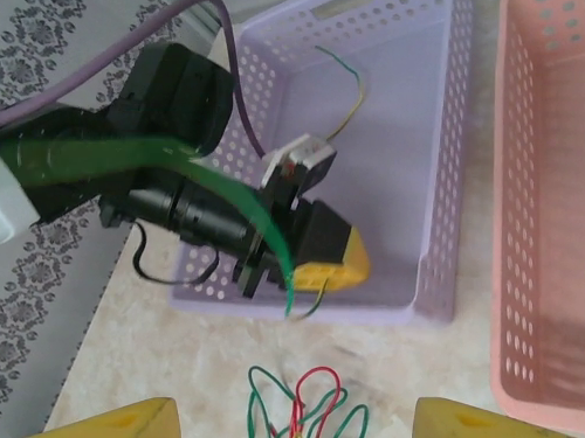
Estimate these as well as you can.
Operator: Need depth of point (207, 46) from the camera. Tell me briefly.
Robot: About 79.9 cm from the camera.
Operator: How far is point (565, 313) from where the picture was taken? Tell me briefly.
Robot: Somewhere near 30.0 cm.
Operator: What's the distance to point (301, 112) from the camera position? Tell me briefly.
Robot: Roughly 54.4 cm from the viewpoint.
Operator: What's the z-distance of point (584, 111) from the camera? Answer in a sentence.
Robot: The depth is 34.6 cm.
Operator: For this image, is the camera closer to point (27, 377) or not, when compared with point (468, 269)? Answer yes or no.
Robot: no
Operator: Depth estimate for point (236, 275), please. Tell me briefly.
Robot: Maybe 35.5 cm.
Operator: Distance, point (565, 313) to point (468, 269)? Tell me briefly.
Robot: roughly 7.5 cm
